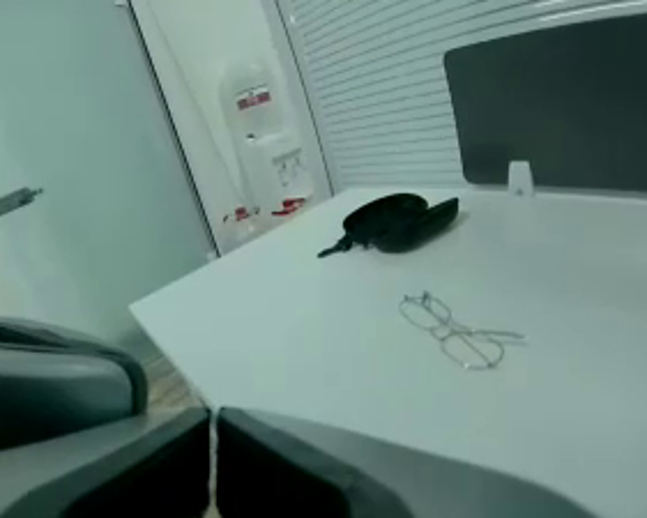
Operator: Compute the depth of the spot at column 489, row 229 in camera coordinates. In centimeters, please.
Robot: Around 49.4 centimeters.
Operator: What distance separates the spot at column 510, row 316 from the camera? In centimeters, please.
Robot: Around 33.0 centimeters.
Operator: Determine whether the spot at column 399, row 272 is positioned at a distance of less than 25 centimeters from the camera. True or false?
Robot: False.
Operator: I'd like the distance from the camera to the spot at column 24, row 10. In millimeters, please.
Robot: Around 857 millimeters.
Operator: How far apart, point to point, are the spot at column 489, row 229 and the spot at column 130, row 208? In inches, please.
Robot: Around 53.1 inches.
